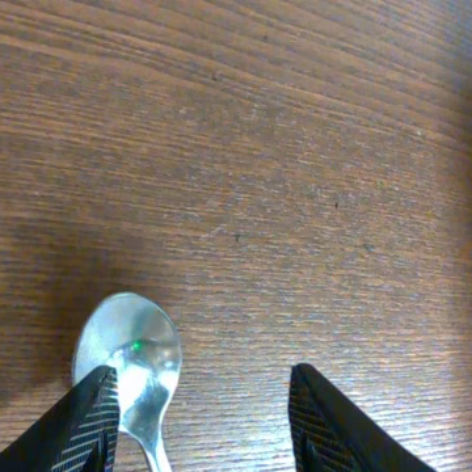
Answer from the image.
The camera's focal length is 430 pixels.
1. What's the sideways correction so the jaws line up with the spoon @ [130, 357], in mm? Answer in a sentence.
Centering the tool tip on the spoon @ [130, 357] calls for a sideways translation of 17 millimeters left.
2. How far is the spoon @ [130, 357] in front of your fingers, counting only the gripper's forward direction, in mm? Answer in a sentence.
Along where the gripper points, the separation between its tips and the spoon @ [130, 357] is 7 millimeters.
